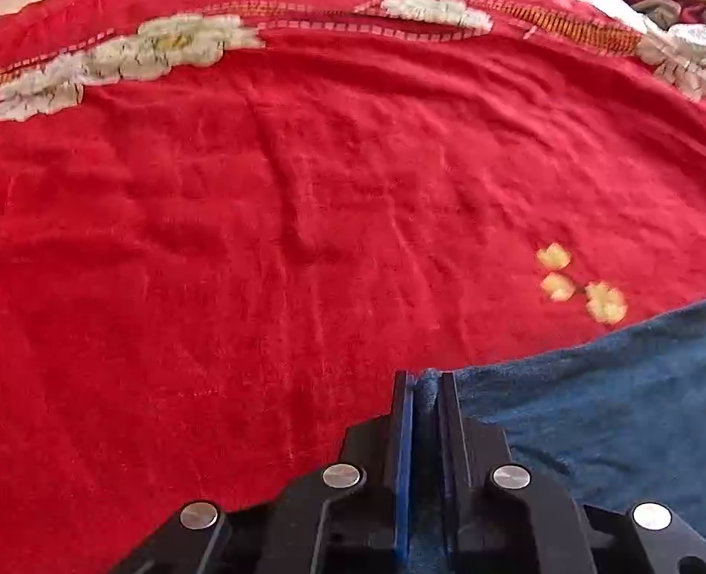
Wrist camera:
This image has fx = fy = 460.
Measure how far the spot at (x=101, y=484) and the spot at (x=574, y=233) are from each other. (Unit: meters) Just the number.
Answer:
0.206
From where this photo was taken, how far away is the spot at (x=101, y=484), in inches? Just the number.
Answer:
4.3
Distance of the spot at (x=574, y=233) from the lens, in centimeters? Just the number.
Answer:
18.6
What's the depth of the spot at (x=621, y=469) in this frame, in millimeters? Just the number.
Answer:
108
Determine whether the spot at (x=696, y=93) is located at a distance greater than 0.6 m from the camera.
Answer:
no
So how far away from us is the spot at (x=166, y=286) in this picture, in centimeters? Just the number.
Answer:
14.8
